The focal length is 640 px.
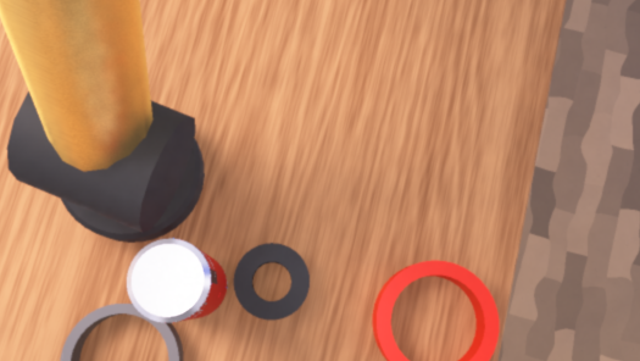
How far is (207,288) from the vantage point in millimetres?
406

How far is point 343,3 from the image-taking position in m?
0.589

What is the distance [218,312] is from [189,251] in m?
0.140

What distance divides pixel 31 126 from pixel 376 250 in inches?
11.32

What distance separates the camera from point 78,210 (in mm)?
505

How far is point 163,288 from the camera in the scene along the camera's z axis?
0.401m

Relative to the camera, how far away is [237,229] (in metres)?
0.544

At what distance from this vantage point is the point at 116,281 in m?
0.531

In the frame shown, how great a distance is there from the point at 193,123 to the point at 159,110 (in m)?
0.035

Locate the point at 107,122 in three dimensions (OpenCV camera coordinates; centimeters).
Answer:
(-12.3, -3.3, 36.9)

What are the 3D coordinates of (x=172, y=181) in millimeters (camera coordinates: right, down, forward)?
(-109, 1, 472)

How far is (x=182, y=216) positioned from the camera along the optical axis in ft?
1.709

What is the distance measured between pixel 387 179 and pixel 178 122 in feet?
0.672

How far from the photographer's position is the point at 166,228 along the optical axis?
517mm

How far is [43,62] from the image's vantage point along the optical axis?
0.316m

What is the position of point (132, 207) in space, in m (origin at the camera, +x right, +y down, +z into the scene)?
(-0.124, 0.018, 0.420)
